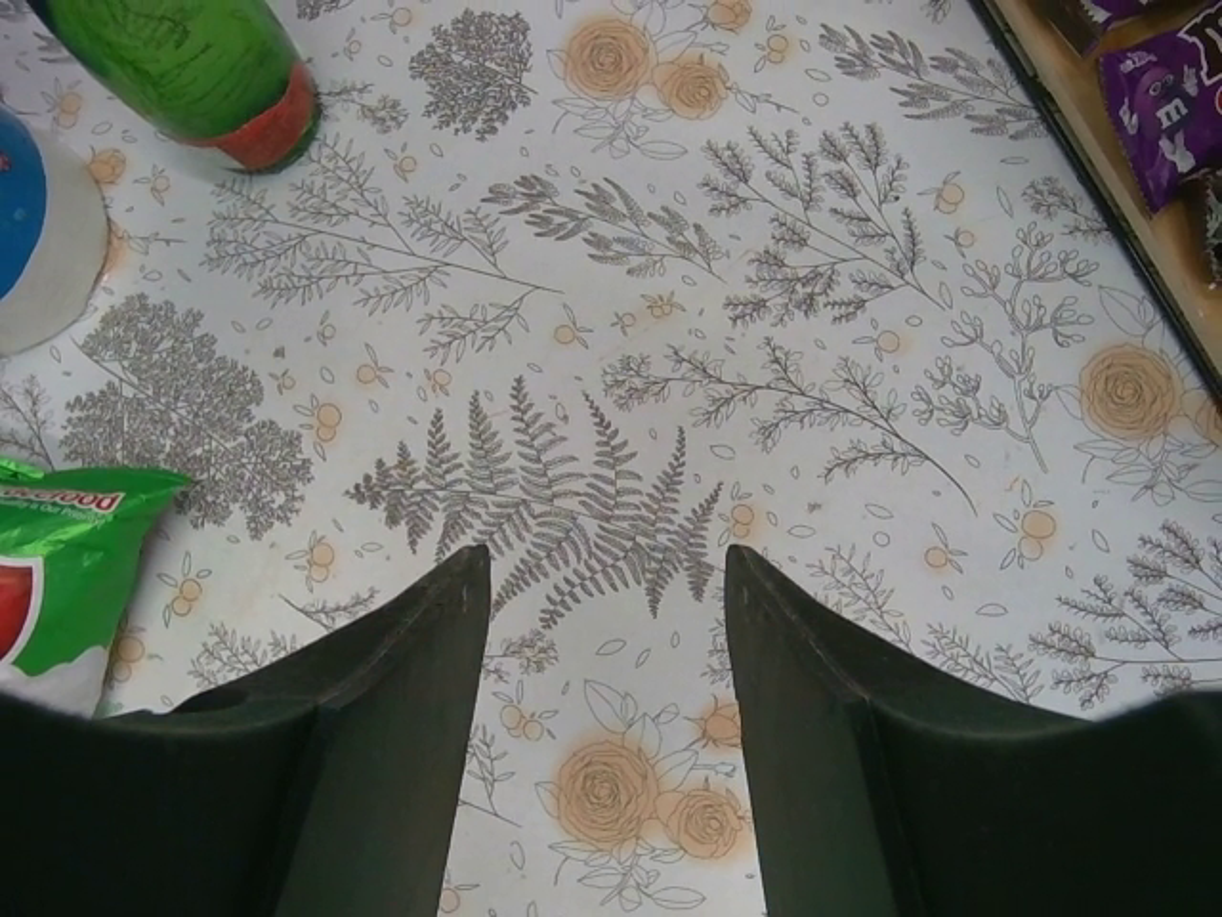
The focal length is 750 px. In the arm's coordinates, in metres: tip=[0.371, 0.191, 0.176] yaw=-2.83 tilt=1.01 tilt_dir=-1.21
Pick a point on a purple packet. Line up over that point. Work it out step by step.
Purple packet: pixel (1159, 85)
Spot straight below the gripper: (643, 568)
Error right in the image: about 0.191 m
Error up in the image: about 0.174 m
Image right, in the arm's axes = (cos(yaw), sin(yaw)) = (cos(-2.83), sin(-2.83)) = (-0.952, -0.307)
Image up, in the arm's axes = (-sin(yaw), cos(yaw)) = (0.307, -0.952)
Move = error right * image right + error up * image up = 0.191 * (-0.952, -0.307) + 0.174 * (0.307, -0.952) = (-0.128, -0.224) m
Target = tip + move = (0.371, 0.191) + (-0.128, -0.224) = (0.243, -0.033) m
Distance to move = sqrt((-0.128)^2 + (-0.224)^2) = 0.258 m
Already lined up (within 0.02 m)? 0.258 >= 0.02, so no
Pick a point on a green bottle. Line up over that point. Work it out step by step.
Green bottle: pixel (214, 71)
Spot straight below the gripper: (643, 568)
Error right in the image: about -0.153 m
Error up in the image: about 0.180 m
Image right, in the arm's axes = (cos(yaw), sin(yaw)) = (cos(-2.83), sin(-2.83)) = (-0.952, -0.307)
Image up, in the arm's axes = (-sin(yaw), cos(yaw)) = (0.307, -0.952)
Move = error right * image right + error up * image up = -0.153 * (-0.952, -0.307) + 0.180 * (0.307, -0.952) = (0.201, -0.124) m
Target = tip + move = (0.371, 0.191) + (0.201, -0.124) = (0.572, 0.067) m
Distance to move = sqrt(0.201^2 + (-0.124)^2) = 0.236 m
Already lined up (within 0.02 m)? 0.236 >= 0.02, so no
